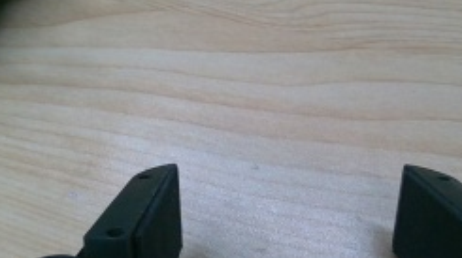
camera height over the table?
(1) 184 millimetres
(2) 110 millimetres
2
